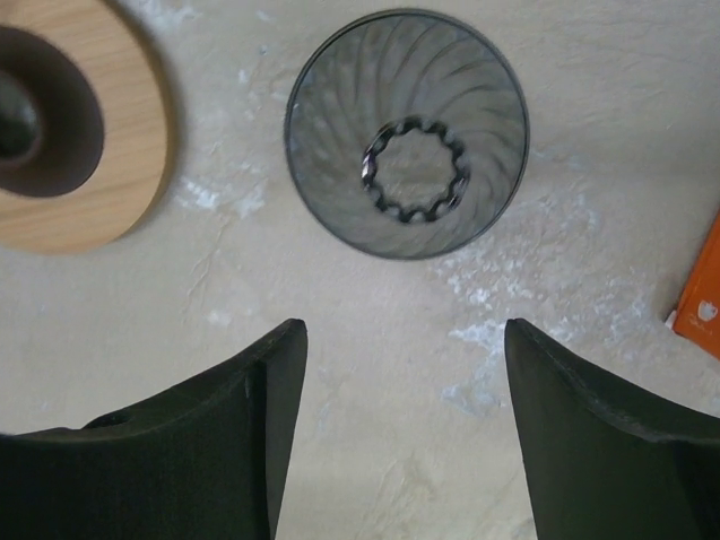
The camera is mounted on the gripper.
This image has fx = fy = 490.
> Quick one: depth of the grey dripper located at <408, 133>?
Around 0.139 metres.
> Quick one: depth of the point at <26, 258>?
Around 0.253 metres.
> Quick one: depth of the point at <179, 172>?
Around 0.234 metres.
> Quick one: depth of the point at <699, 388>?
Around 0.252 metres.
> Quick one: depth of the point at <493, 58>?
Around 0.206 metres.
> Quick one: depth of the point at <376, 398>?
Around 0.267 metres.
